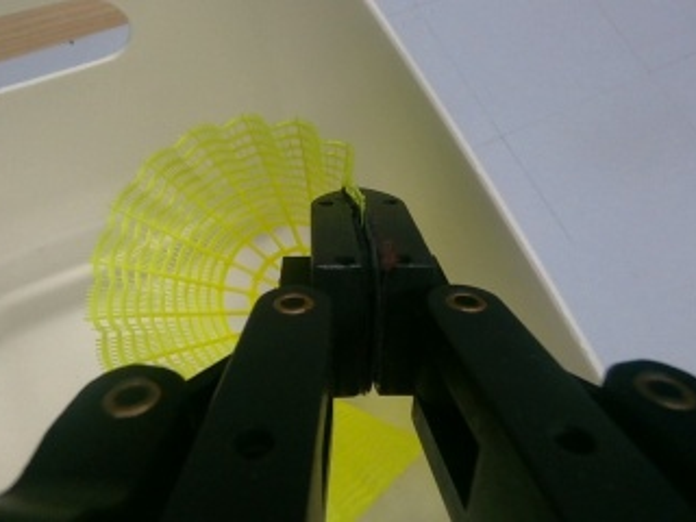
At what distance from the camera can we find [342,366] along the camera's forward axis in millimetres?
91

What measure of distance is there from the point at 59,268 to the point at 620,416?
0.229 meters

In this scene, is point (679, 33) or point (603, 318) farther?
point (679, 33)

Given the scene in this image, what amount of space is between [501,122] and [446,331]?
243 millimetres

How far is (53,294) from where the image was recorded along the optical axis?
211mm

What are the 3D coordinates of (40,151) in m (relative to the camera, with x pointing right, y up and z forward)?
(-0.118, 0.042, 0.175)

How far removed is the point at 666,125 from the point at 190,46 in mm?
289

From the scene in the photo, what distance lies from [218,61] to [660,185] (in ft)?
0.859

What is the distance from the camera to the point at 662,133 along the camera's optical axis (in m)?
0.299

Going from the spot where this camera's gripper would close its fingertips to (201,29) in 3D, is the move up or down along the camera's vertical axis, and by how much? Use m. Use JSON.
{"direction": "up", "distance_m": 0.074}

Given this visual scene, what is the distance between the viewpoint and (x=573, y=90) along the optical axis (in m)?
0.299

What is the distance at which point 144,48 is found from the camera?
0.518 feet

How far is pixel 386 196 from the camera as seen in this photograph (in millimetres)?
129

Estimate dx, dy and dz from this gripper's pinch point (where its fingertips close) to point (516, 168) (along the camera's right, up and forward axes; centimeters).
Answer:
(9.6, 4.9, 16.8)

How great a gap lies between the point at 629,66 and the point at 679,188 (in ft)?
0.286

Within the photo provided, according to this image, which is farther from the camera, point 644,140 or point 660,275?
point 644,140

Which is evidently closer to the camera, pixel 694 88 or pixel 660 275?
pixel 660 275

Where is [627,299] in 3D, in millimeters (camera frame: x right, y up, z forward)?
(151, -21, 261)

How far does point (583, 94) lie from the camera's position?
11.77 inches

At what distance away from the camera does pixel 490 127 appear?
282 mm

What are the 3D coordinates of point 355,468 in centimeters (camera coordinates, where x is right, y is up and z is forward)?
(0.3, -9.0, 20.4)

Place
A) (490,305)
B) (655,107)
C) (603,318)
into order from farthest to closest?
(655,107), (603,318), (490,305)

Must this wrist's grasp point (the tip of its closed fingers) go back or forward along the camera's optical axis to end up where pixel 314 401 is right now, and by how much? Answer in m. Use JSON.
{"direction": "back", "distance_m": 0.048}

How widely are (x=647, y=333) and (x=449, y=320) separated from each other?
0.763ft

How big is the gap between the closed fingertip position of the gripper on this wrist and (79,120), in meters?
0.129

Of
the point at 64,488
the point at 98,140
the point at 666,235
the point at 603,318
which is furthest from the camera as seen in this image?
the point at 666,235

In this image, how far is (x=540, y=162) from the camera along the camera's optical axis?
0.917ft
